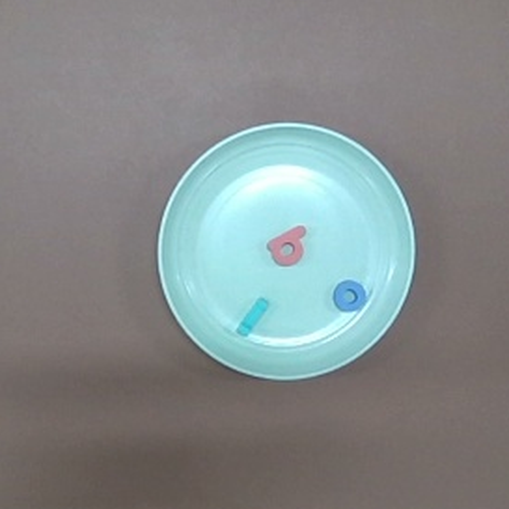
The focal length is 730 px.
Operator: teleop here, will the green plate fit between the pads at 15 inches open?
[A] Yes
[B] No
Robot: A
